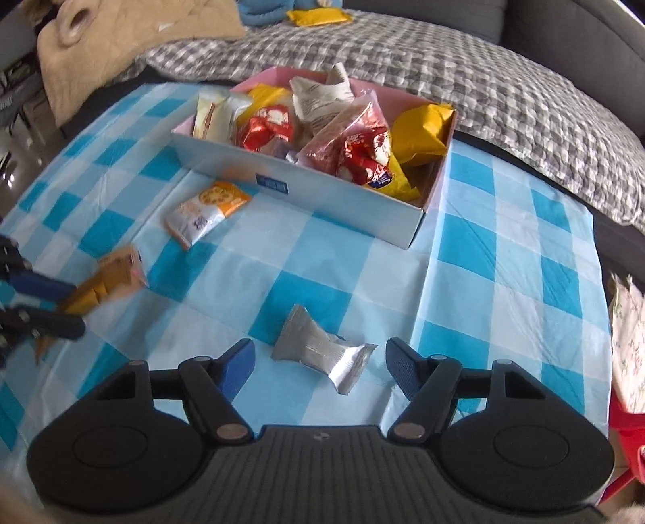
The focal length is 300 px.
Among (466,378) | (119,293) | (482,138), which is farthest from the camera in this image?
(482,138)

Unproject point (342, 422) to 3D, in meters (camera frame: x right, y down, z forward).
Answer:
(0.014, 0.090, 0.168)

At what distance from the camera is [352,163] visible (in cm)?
20.8

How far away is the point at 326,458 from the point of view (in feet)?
0.160

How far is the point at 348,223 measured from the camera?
0.793 feet

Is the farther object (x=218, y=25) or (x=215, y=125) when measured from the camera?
(x=218, y=25)

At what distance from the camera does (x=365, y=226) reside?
9.24 inches

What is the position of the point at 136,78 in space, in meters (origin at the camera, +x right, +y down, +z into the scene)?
(-0.380, -0.407, 0.436)

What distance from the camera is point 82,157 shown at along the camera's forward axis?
315 millimetres

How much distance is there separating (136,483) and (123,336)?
19.4 cm

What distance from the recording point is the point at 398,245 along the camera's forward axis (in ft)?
0.768

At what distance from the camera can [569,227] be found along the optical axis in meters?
0.263

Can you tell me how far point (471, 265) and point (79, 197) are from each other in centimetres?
43.4

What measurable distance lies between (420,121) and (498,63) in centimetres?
34.5

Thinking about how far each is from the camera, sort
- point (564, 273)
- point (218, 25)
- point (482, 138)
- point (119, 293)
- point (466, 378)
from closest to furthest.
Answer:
point (466, 378) → point (119, 293) → point (564, 273) → point (482, 138) → point (218, 25)

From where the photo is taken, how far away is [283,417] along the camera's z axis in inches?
6.59

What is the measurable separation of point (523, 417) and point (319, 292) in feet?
0.551

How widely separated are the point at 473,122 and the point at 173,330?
0.394 m

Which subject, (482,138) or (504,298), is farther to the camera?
(482,138)

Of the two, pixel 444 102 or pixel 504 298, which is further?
pixel 444 102

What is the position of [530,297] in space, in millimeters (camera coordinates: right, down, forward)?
(183, 20, 214)

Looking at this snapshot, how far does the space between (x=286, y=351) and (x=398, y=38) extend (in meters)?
0.558

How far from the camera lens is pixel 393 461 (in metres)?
0.047
